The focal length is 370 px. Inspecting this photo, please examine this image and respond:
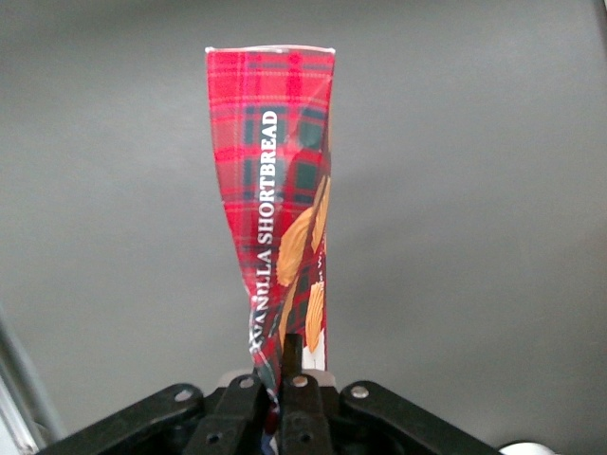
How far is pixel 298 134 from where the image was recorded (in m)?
0.106

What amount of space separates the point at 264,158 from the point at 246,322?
0.488 meters

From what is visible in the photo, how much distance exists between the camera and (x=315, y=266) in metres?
0.158

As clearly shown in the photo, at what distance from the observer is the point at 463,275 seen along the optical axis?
1.900 feet

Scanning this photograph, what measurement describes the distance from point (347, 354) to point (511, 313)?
0.912 feet

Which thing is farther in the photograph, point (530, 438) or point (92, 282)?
point (530, 438)

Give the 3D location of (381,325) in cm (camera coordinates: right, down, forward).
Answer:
(11.9, 14.7, 58.1)

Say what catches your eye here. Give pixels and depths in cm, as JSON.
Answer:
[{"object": "red cookie box", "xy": [277, 209], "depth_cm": 10.7}]

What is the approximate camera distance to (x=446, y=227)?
0.562 m

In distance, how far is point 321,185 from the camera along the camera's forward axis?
4.62 inches

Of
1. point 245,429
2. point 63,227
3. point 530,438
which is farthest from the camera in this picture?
point 530,438

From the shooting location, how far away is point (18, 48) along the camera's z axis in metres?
0.468

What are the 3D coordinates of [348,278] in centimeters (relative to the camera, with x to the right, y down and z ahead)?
(6.5, 7.0, 56.2)

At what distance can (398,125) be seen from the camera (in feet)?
1.736

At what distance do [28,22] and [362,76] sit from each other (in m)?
0.434

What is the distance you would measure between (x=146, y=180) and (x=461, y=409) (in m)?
0.624

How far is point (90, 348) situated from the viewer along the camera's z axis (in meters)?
0.544

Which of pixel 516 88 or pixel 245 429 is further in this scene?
pixel 516 88
